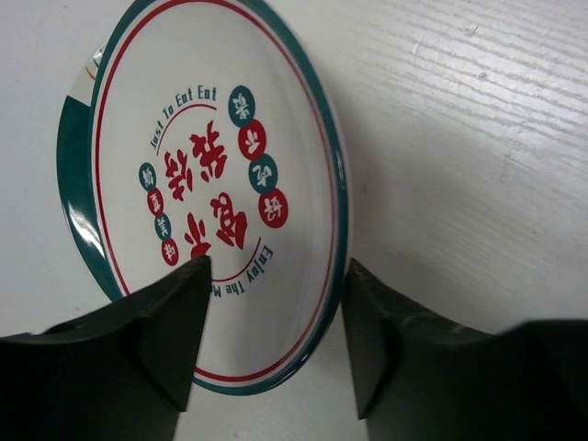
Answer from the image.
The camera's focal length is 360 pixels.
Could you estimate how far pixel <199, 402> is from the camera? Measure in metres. ~0.272 m
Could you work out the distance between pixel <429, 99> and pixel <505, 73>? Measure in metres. ~0.031 m
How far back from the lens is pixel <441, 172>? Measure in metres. ~0.170 m
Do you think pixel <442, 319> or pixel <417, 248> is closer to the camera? Pixel <442, 319>
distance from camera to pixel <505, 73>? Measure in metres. ~0.151 m
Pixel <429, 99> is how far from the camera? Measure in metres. ~0.164 m
